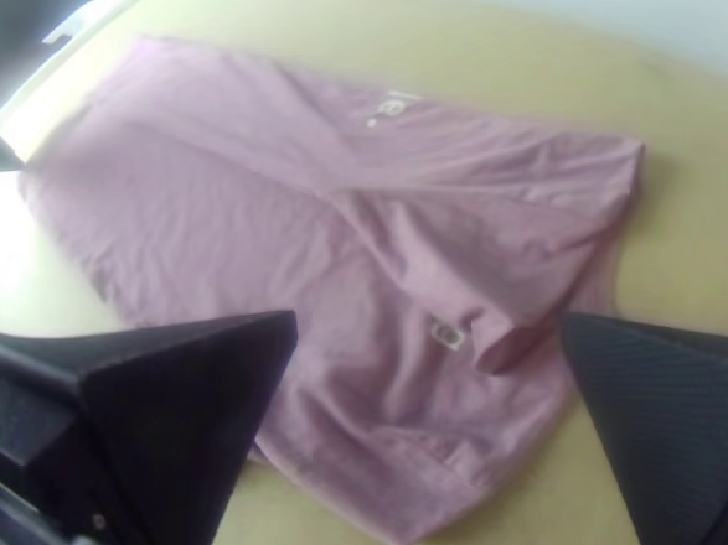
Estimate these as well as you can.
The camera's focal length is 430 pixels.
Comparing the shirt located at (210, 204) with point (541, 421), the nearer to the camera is point (541, 421).
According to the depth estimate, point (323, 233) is 289 millimeters from the camera.
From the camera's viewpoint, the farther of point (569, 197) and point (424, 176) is point (424, 176).
